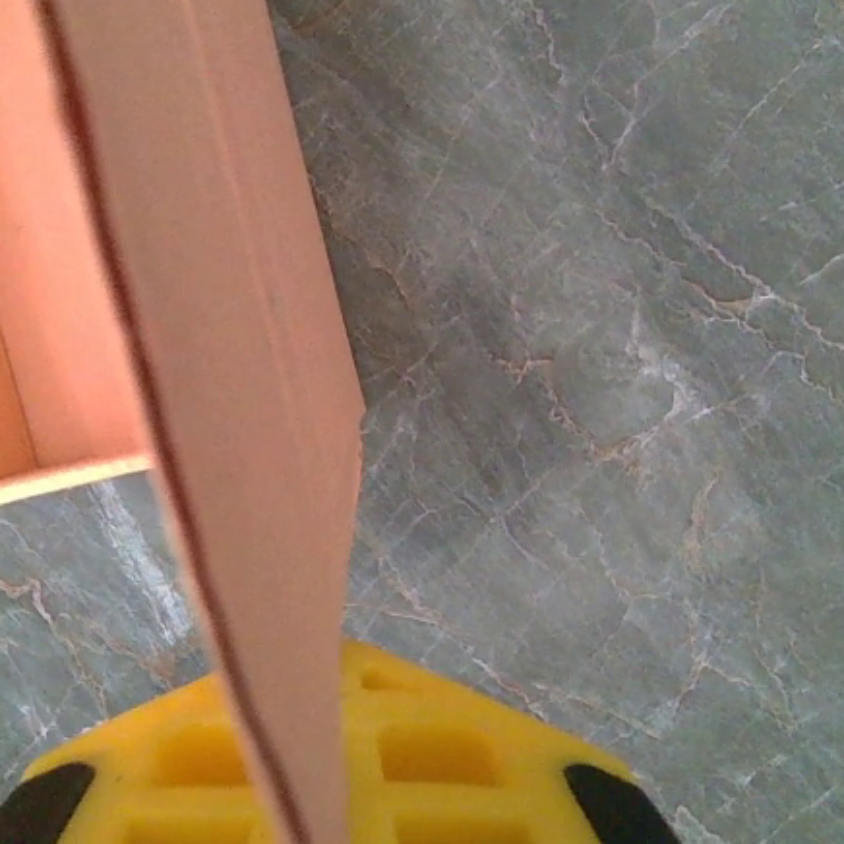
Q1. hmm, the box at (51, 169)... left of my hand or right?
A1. left

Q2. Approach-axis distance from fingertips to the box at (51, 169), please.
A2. 144 mm

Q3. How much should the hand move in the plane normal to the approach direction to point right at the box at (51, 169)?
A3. 76 mm left / 38 mm up

